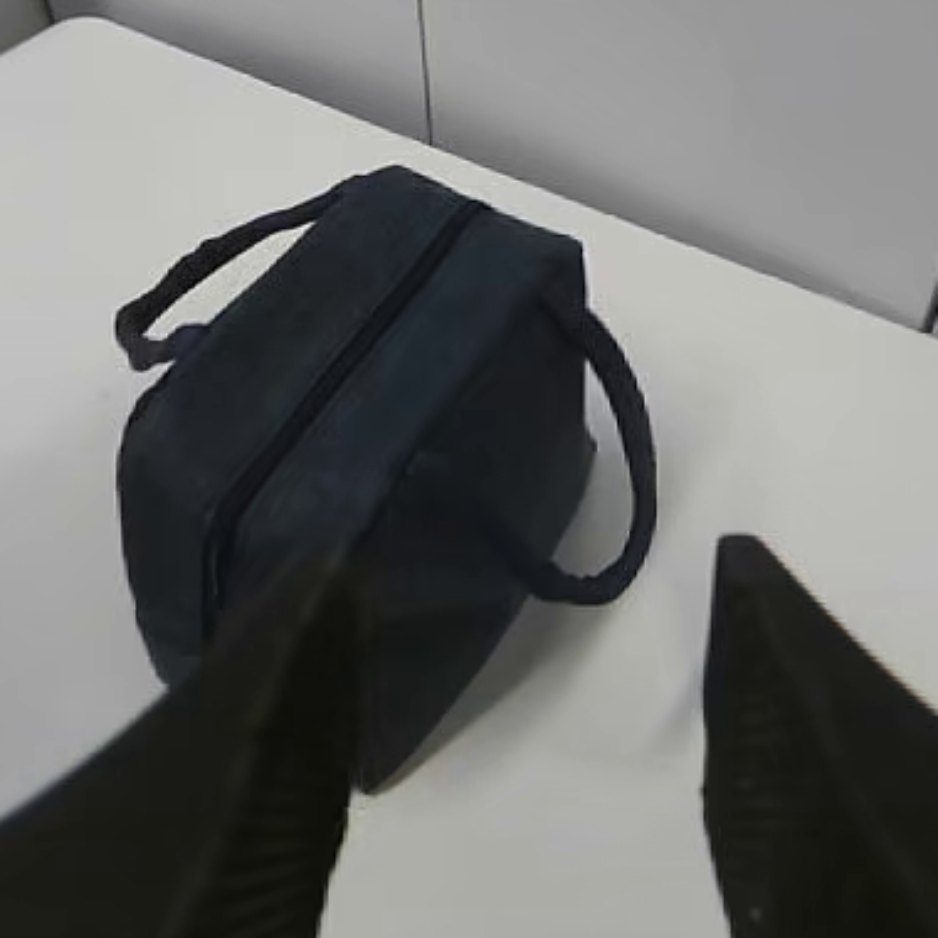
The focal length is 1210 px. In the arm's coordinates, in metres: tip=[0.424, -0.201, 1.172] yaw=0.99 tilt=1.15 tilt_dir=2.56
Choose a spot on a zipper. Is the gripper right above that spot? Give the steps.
Zipper: pixel (225, 522)
Going straight down, the gripper lands: below the picture
Gap right in the picture: about -0.099 m
Gap up in the picture: about 0.179 m
Picture right, in the arm's axes = (cos(yaw), sin(yaw)) = (cos(0.99), sin(0.99)) = (0.549, 0.836)
Picture up, in the arm's axes = (-sin(yaw), cos(yaw)) = (-0.836, 0.549)
Move = gap right * picture right + gap up * picture up = -0.099 * (0.549, 0.836) + 0.179 * (-0.836, 0.549) = (-0.204, 0.016) m
Target = tip + move = (0.424, -0.201) + (-0.204, 0.016) = (0.220, -0.185) m
Distance to move = sqrt((-0.204)^2 + 0.016^2) = 0.205 m
Lined up (within 0.02 m)? 0.205 >= 0.02, so no
